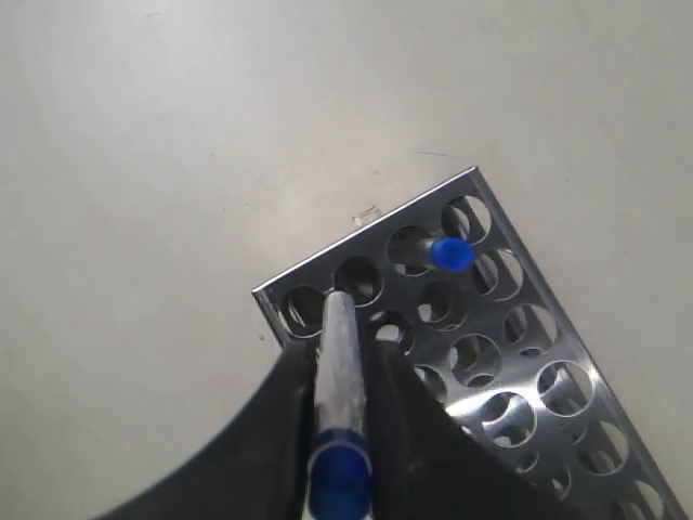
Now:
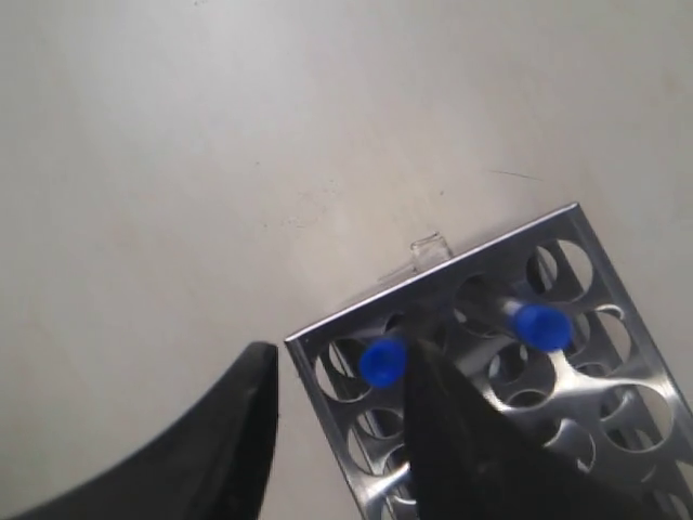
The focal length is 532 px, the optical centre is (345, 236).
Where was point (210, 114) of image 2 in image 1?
[166, 112]
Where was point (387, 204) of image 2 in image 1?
[329, 184]
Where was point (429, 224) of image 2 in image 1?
[366, 199]
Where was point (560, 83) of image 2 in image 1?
[467, 75]
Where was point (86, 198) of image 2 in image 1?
[54, 194]
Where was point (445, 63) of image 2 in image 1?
[371, 61]
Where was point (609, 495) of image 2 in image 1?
on the gripper
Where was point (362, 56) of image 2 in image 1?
[299, 57]
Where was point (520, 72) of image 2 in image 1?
[433, 66]
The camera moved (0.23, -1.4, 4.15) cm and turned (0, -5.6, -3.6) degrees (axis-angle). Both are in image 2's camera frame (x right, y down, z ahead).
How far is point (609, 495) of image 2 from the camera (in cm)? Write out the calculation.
Match in image 1: it moves with the camera, so can't triangulate
Depth by eye: about 6.6 cm
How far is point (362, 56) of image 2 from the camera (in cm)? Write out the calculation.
Match in image 1: (299, 57)
Lens distortion: small
Corrected for the turn = (299, 57) rotated by (0, 5.6, 3.6) degrees = (362, 57)
Disparity in y = 57 - 56 = 1 px, too small to triangulate
Depth by eye: about 27.3 cm
